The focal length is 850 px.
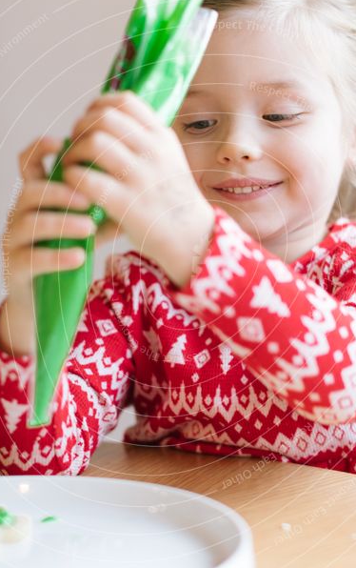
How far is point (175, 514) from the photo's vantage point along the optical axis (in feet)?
1.29

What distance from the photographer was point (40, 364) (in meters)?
0.41

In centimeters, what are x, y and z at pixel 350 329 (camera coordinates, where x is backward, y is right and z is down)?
(-44, 9, 2)

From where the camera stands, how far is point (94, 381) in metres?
0.58

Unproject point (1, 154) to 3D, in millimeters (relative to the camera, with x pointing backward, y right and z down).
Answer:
(-826, -171, -125)

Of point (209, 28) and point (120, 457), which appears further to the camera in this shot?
point (120, 457)

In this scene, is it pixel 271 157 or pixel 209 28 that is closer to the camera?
pixel 209 28

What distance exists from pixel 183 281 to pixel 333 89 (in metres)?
0.31

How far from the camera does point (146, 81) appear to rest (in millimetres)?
365

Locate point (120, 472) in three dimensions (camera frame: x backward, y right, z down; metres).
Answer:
(-0.50, -0.03, 0.11)

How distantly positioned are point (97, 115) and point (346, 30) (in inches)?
14.4

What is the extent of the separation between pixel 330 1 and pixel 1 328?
14.7 inches

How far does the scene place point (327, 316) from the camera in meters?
0.43

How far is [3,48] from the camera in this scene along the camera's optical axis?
2.19 ft

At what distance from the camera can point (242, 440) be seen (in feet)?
1.91

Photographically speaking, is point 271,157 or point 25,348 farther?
point 271,157

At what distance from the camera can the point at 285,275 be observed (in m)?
0.41

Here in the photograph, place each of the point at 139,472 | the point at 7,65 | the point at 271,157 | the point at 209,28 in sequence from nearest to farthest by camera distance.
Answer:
the point at 209,28, the point at 139,472, the point at 271,157, the point at 7,65

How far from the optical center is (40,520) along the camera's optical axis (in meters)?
0.39

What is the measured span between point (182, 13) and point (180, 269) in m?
0.11

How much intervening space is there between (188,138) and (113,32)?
0.19 m

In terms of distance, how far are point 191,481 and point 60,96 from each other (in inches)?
16.7

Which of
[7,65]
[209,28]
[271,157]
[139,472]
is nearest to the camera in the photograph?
[209,28]
